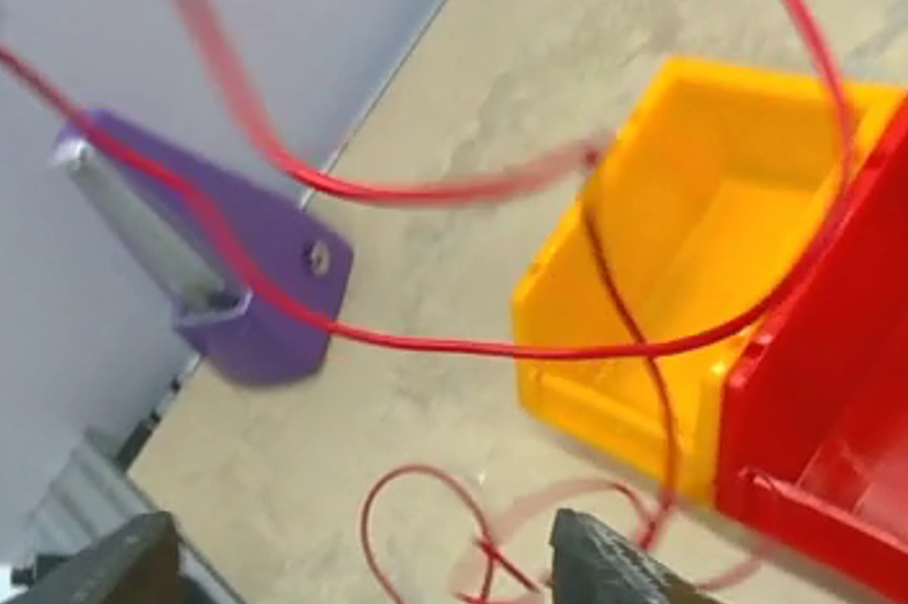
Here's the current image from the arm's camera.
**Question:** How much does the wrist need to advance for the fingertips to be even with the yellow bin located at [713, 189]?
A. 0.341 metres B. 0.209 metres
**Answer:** A. 0.341 metres

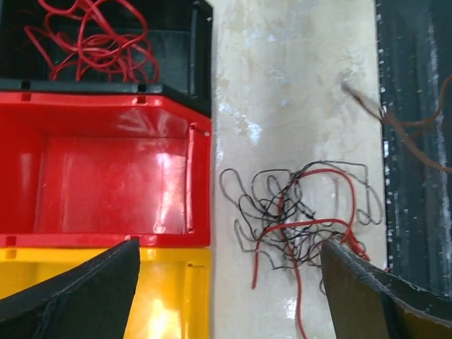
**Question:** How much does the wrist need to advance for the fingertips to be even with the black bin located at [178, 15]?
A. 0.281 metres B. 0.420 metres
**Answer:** A. 0.281 metres

